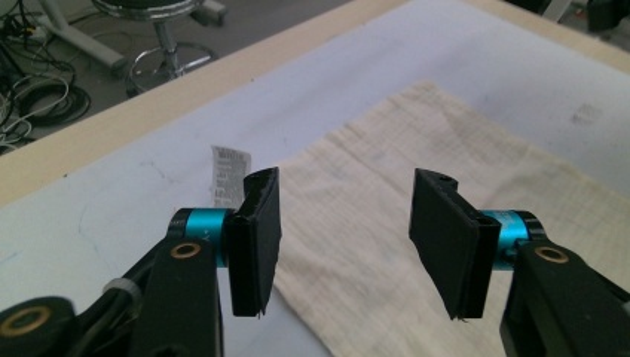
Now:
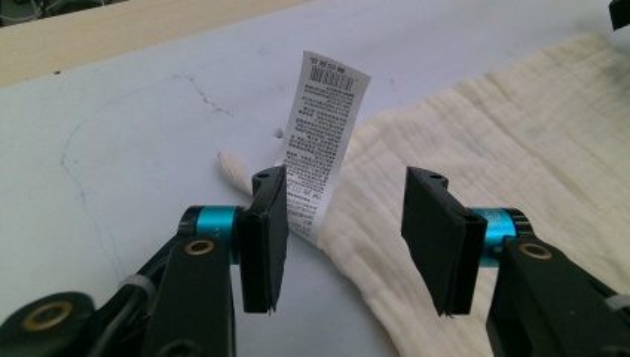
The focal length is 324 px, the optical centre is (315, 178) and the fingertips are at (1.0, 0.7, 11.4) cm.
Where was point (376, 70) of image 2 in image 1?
[274, 135]
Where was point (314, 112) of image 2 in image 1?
[225, 175]
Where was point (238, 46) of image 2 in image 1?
[181, 134]
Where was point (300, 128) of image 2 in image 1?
[220, 185]
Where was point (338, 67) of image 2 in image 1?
[231, 150]
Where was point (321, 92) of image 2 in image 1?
[227, 163]
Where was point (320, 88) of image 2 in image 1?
[226, 161]
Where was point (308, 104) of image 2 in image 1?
[221, 171]
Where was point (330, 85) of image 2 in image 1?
[231, 159]
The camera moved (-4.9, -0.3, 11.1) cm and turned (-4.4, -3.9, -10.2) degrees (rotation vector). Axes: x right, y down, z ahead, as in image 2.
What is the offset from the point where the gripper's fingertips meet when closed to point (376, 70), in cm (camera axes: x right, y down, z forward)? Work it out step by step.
Same point in image 1: (274, 135)
Lens distortion: small
Corrected for the turn = (274, 135) rotated by (4.4, 3.9, 10.2) degrees = (306, 105)
Shift in x = 306 − 376 = -70 px
Pixels from centre = 306 − 315 = -9 px
Depth = (focal length × move right − pixels from centre × move ahead) / shift = (324 × (-4.9) − (-9) × 11.1) / (-70) = (-1587.6 − (-99.9)) / (-70) = -1487.7 / (-70) = 21.3 cm
Right of the camera = (x − centre x) × depth / focal length = (376 − 315) × 21.3 / 324 = 4.0 cm
Down from the camera = (y − centre y) × depth / focal length = (70 − 178) × 21.3 / 324 = -7.1 cm
From the fingertips = (right, down, depth) − fingertips = (4.0, -7.1, 21.3) − (1.0, 0.7, 11.4) = (3.0, -7.8, 9.9) cm
Between the fingers? no
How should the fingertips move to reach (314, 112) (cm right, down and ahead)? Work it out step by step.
Same point in image 1: (225, 175)
Lens distortion: small
Corrected for the turn = (225, 175) rotated by (4.4, 3.9, 10.2) degrees = (252, 137)
Shift in x = 252 − 314 = -62 px
Pixels from centre = 252 − 315 = -63 px
Depth = (focal length × move right − pixels from centre × move ahead) / shift = (324 × (-4.9) − (-63) × 11.1) / (-62) = (-1587.6 − (-699.3)) / (-62) = -888.3 / (-62) = 14.3 cm
Right of the camera = (x − centre x) × depth / focal length = (314 − 315) × 14.3 / 324 = 0.0 cm
Down from the camera = (y − centre y) × depth / focal length = (112 − 178) × 14.3 / 324 = -2.9 cm
From the fingertips = (right, down, depth) − fingertips = (0.0, -2.9, 14.3) − (1.0, 0.7, 11.4) = (-1.0, -3.6, 2.9) cm
Between the fingers? no
